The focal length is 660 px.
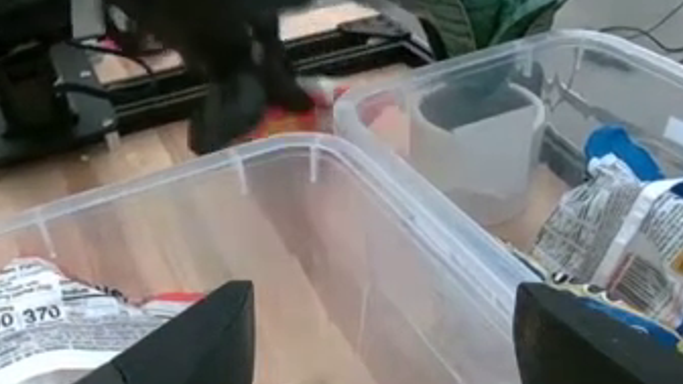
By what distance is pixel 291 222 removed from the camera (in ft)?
1.114

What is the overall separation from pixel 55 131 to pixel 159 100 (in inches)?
3.91

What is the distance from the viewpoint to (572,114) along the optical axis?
42.2 cm

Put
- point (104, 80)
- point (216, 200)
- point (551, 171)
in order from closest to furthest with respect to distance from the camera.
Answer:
point (216, 200) < point (551, 171) < point (104, 80)

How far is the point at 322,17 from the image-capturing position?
0.764 meters

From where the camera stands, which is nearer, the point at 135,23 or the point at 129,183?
the point at 129,183

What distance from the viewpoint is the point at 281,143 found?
31.2 centimetres

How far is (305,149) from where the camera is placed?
1.025ft

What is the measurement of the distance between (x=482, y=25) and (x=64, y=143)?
1.168 ft

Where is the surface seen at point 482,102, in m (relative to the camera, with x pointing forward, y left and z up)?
(0.394, -0.083, 0.053)

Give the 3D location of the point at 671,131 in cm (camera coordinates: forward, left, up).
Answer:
(36.3, -18.0, 3.3)

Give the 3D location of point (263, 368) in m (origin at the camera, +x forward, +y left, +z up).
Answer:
(0.383, 0.046, -0.103)

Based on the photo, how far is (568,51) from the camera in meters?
0.402

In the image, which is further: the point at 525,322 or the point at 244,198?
the point at 244,198

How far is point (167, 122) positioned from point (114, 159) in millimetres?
68

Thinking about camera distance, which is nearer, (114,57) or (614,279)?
(614,279)

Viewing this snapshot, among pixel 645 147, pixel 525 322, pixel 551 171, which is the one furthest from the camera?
pixel 551 171

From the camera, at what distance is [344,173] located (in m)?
0.304

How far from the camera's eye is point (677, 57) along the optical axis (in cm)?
247.7

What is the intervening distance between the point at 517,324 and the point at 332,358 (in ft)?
0.961

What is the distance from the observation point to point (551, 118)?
1.402 ft

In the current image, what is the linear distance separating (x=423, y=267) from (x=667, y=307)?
14.0 centimetres
